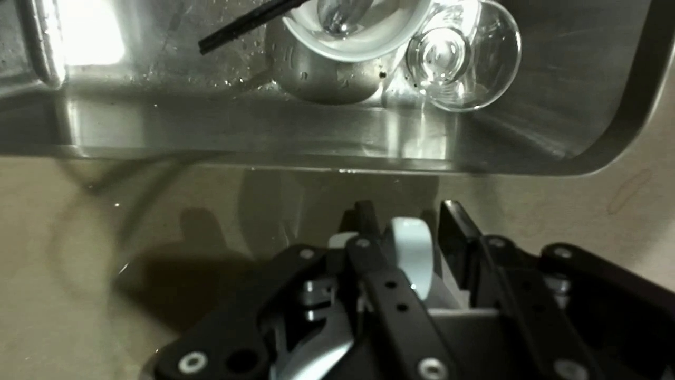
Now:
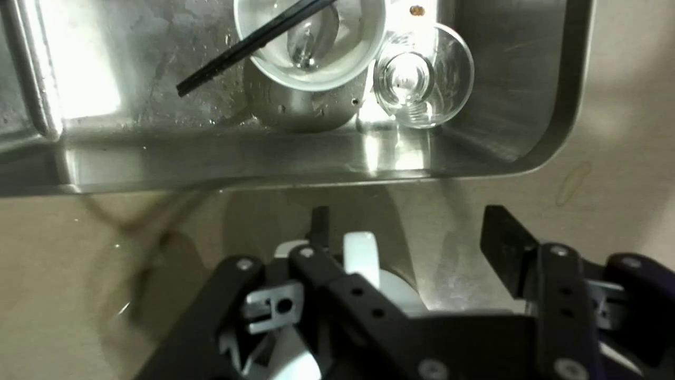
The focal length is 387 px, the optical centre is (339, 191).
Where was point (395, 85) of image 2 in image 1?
[426, 61]
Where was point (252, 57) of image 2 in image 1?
[284, 17]
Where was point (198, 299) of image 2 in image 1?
on the gripper
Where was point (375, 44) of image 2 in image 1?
[419, 13]
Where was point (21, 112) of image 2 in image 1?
[21, 54]
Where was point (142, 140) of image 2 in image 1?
[152, 97]
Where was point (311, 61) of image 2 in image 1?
[343, 27]
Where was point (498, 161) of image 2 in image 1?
[544, 157]
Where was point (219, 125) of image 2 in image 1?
[235, 87]
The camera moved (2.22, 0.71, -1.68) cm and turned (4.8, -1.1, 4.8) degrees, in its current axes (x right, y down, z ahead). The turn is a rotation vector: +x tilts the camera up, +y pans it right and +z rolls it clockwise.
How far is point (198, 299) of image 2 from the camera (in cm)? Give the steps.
Match in image 1: it moves with the camera, so can't triangulate
Depth ≈ 9.9 cm
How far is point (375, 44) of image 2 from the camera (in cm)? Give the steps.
Match in image 1: (419, 13)
Lens distortion: small
With the camera's turn undone = (419, 13) rotated by (-4.8, 1.1, -4.8) degrees = (410, 44)
Disparity in x = 410 − 375 = 35 px
Pixels from centre = 410 − 339 = 71 px
Depth = (focal length × move right − pixels from centre × move ahead) ÷ disparity = (387 × 2.22 − 71 × (-1.68)) ÷ 35 = (859.14 − (-119.28)) ÷ 35 = 978.42 ÷ 35 = 28.0 cm
